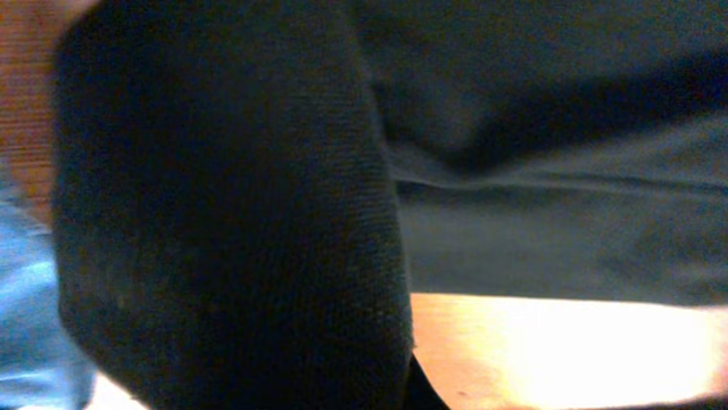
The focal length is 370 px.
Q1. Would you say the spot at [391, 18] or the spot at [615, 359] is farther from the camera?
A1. spot at [615, 359]

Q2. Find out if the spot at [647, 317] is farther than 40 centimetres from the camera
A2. No.

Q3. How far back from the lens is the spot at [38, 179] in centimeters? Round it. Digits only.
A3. 15

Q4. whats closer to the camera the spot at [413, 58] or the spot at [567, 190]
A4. spot at [413, 58]

